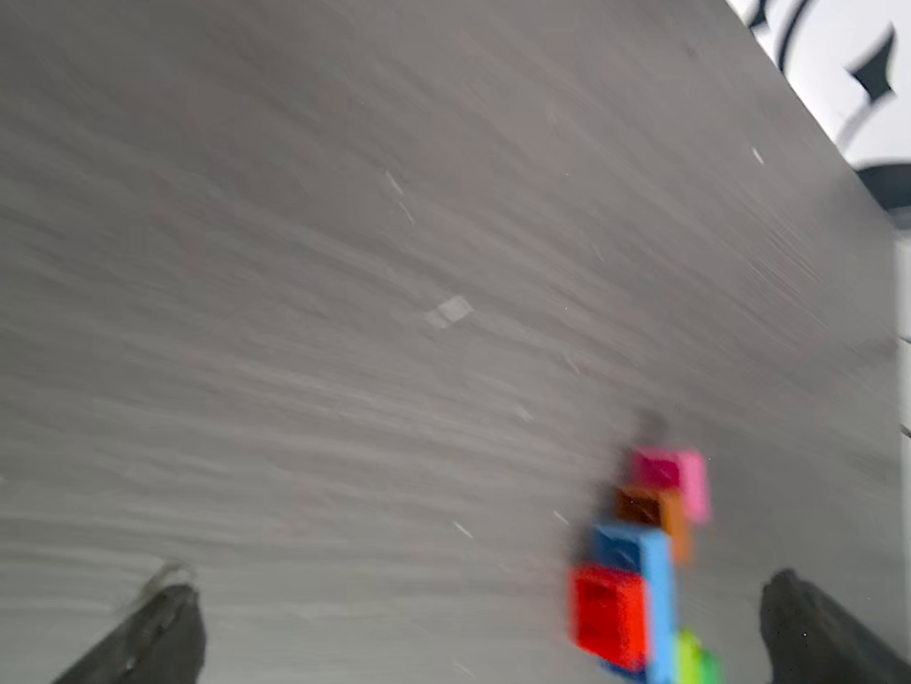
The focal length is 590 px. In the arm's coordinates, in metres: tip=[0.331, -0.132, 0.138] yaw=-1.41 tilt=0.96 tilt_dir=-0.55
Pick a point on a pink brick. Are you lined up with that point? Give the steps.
Pink brick: at (664, 467)
Going straight down, the gripper lands at: (204, 520)
Error right in the image ≈ 0.231 m
Error up in the image ≈ 0.003 m
Image right, in the arm's axes = (cos(yaw), sin(yaw)) = (cos(-1.41), sin(-1.41)) = (0.160, -0.987)
Image up, in the arm's axes = (-sin(yaw), cos(yaw)) = (0.987, 0.160)
Move = error right · image right + error up · image up = 0.231 · (0.160, -0.987) + 0.003 · (0.987, 0.160) = (0.040, -0.228) m
Target = tip + move = (0.331, -0.132) + (0.040, -0.228) = (0.371, -0.360) m
Distance to move = √(0.040² + (-0.228)²) = 0.231 m
Lined up (within 0.02 m)? 0.231 ≥ 0.02, so no
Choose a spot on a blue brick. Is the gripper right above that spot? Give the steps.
Blue brick: at (634, 549)
Going straight down, the gripper lands at: (204, 520)
Error right in the image ≈ 0.194 m
Error up in the image ≈ -0.030 m
Image right, in the arm's axes = (cos(yaw), sin(yaw)) = (cos(-1.41), sin(-1.41)) = (0.160, -0.987)
Image up, in the arm's axes = (-sin(yaw), cos(yaw)) = (0.987, 0.160)
Move = error right · image right + error up · image up = 0.194 · (0.160, -0.987) + (-0.030) · (0.987, 0.160) = (0.001, -0.196) m
Target = tip + move = (0.331, -0.132) + (0.001, -0.196) = (0.332, -0.328) m
Distance to move = √(0.001² + (-0.196)²) = 0.196 m
Lined up (within 0.02 m)? 0.196 ≥ 0.02, so no
